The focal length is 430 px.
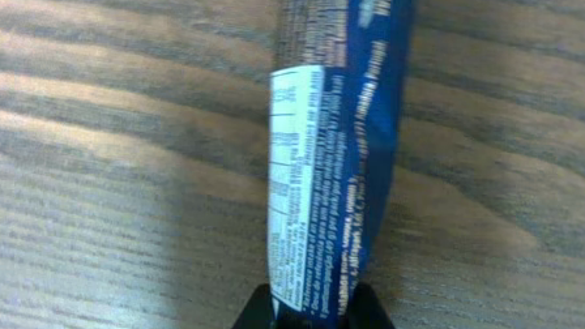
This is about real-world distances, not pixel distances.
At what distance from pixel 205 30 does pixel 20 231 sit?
7.0 centimetres

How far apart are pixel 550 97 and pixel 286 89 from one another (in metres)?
0.066

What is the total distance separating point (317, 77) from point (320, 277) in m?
0.033

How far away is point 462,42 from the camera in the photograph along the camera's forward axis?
0.098 m

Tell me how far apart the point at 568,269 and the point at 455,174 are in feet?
0.118

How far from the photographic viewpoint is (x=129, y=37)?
10.5cm

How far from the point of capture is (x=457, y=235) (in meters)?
0.101

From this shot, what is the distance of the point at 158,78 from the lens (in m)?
0.105

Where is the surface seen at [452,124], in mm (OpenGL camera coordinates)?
(38, 10, -100)

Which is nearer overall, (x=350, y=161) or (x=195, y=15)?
(x=350, y=161)

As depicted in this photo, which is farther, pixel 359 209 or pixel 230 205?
pixel 230 205

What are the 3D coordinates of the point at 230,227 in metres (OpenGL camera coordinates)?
(-0.015, -0.016, -0.106)

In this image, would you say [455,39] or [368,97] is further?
[455,39]

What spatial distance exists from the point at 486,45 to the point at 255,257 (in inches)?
2.99

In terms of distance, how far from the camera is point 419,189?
101 millimetres

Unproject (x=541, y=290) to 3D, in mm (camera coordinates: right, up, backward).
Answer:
(60, -31, -100)

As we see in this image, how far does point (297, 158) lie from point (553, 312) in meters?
0.078

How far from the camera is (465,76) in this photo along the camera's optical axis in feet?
0.324

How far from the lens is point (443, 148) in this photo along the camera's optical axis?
3.95 inches

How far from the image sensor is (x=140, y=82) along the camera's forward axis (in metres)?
0.106

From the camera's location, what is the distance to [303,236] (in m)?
0.072
